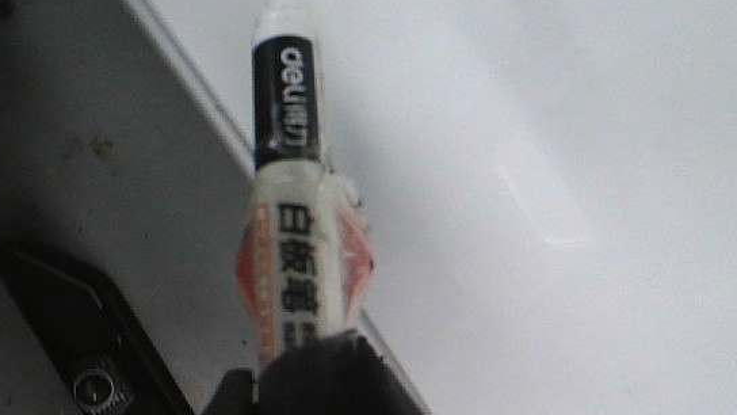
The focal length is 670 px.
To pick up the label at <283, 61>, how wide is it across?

Probably around 0.013 m.

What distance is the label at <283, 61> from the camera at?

0.136 m or so.

